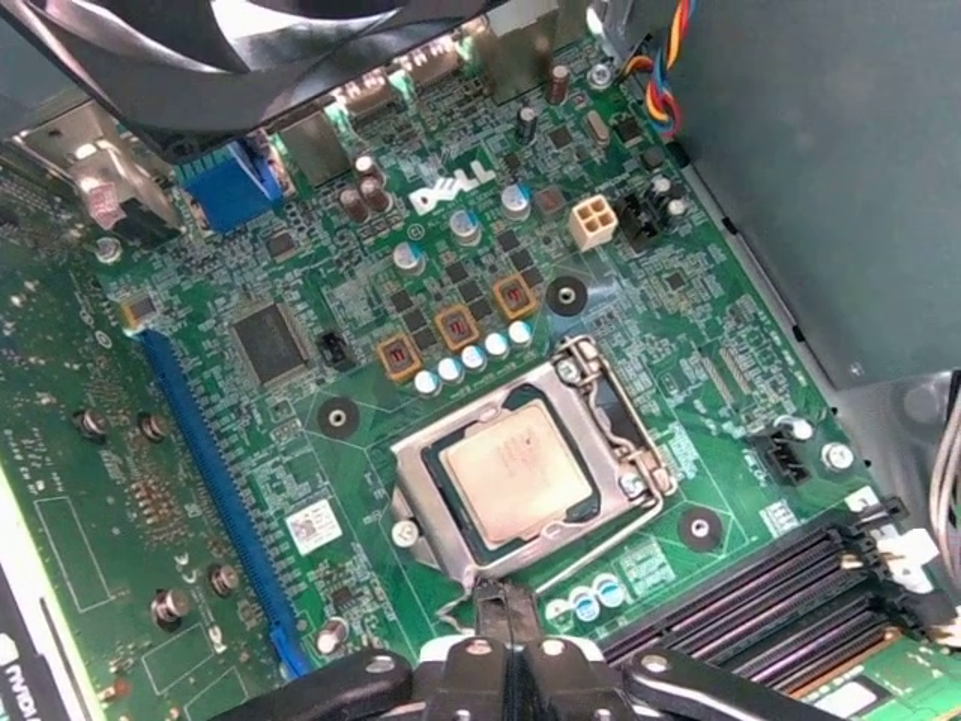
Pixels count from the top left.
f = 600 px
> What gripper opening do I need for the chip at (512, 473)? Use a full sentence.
The width across the chip at (512, 473) works out to 33 mm.
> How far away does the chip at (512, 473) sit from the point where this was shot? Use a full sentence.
The chip at (512, 473) has a depth from the camera of 162 mm.
